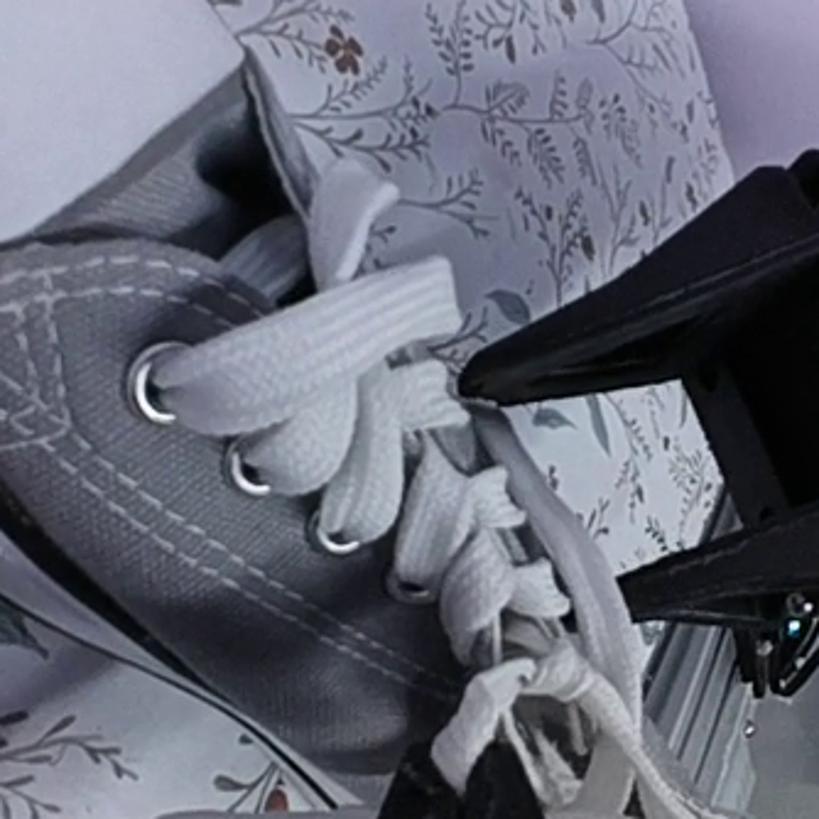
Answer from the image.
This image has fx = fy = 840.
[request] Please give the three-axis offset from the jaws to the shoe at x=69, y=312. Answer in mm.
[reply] left by 40, up by 57 and forward by 11
